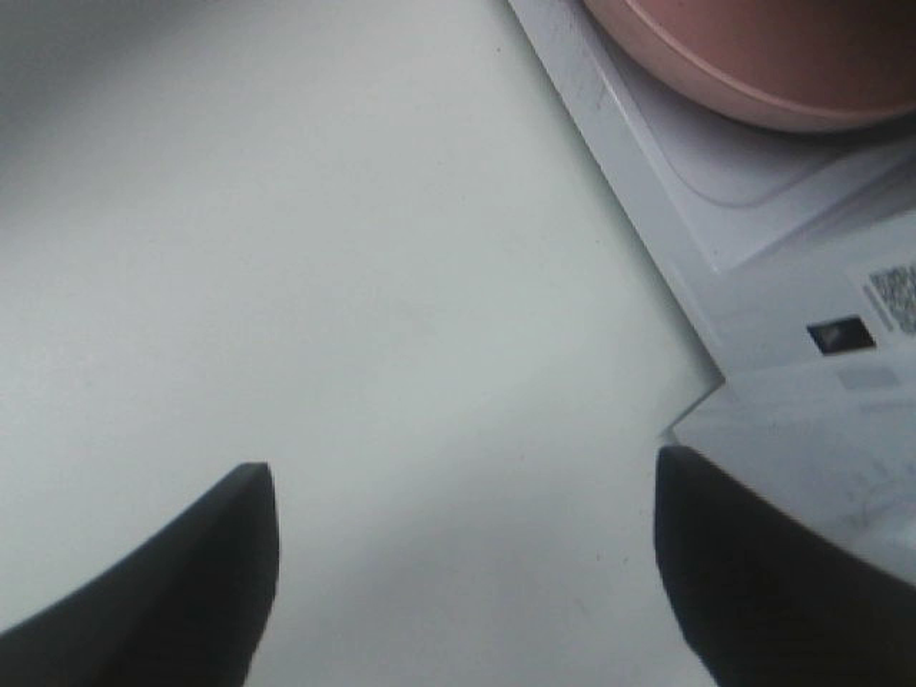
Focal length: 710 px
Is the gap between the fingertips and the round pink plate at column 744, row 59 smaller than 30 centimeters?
Yes

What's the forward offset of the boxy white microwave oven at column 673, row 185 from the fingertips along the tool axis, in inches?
6.4 inches

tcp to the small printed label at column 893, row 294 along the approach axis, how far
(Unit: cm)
6.0 centimeters

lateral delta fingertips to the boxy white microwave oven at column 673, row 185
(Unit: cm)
8.3 centimeters to the right

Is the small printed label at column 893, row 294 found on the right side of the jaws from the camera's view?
Yes

